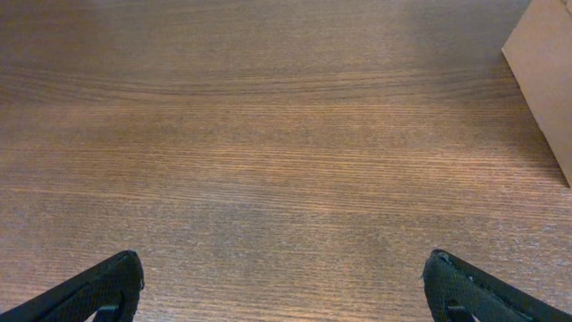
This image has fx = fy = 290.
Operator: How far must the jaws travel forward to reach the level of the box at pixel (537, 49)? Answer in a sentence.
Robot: In the pointing direction, the distance still to close between the jaws and the box at pixel (537, 49) is 5.9 inches.
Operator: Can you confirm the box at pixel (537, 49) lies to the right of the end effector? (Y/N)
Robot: Y
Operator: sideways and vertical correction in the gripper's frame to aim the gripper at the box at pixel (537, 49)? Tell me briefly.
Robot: It's 7.1 inches right and 2.1 inches up.
